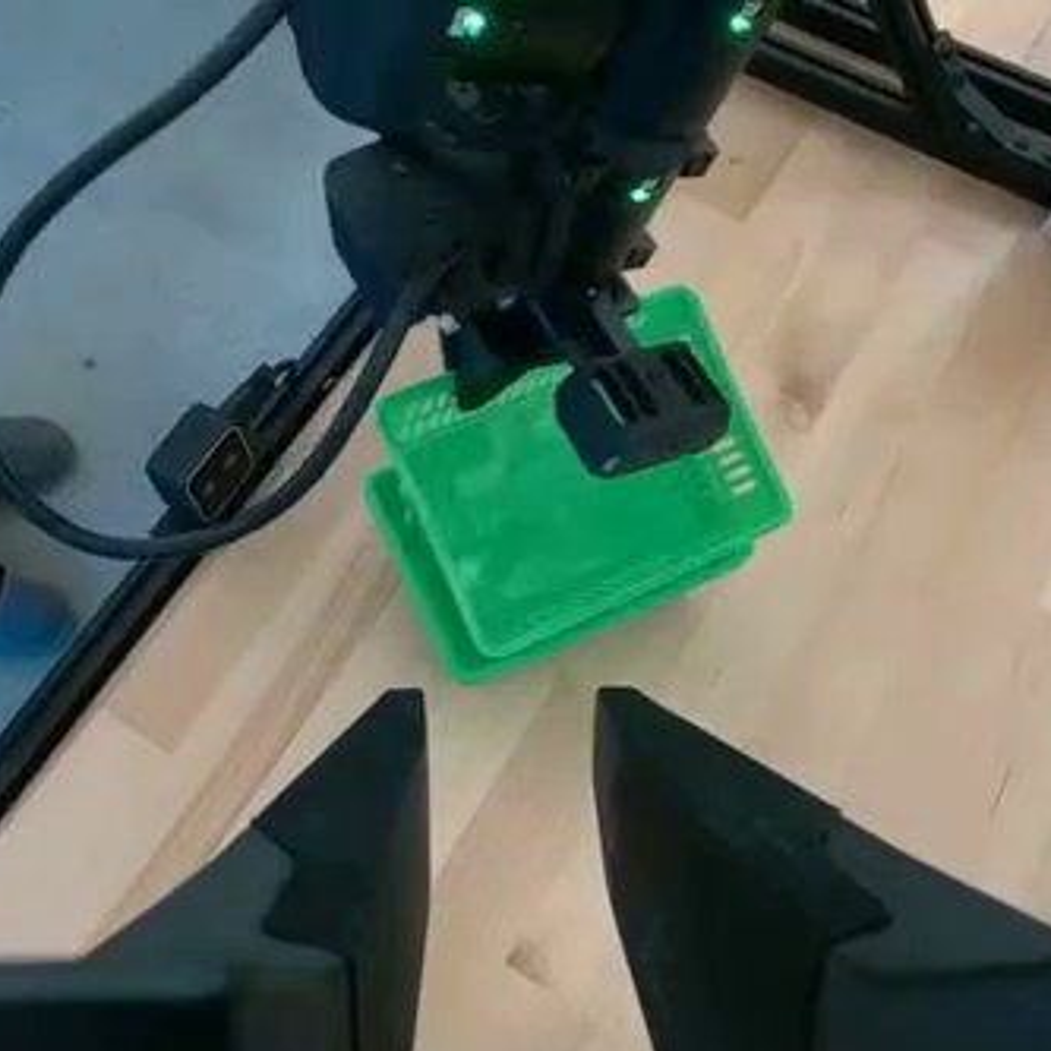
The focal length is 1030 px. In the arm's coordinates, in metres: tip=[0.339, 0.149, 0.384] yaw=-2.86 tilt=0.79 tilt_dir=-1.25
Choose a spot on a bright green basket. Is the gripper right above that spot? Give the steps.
Bright green basket: at (563, 547)
Where the gripper would land: (476, 963)
Gap right in the image ≈ 0.043 m
Gap up in the image ≈ 0.177 m
Image right, in the arm's axes = (cos(yaw), sin(yaw)) = (cos(-2.86), sin(-2.86)) = (-0.961, -0.278)
Image up, in the arm's axes = (-sin(yaw), cos(yaw)) = (0.278, -0.961)
Move = gap right × image right + gap up × image up = 0.043 × (-0.961, -0.278) + 0.177 × (0.278, -0.961) = (0.008, -0.182) m
New position = tip + move = (0.339, 0.149) + (0.008, -0.182) = (0.347, -0.033) m
Length of the move = √(0.008² + (-0.182)²) = 0.182 m
Lined up (within 0.02 m)? 0.182 ≥ 0.02, so no
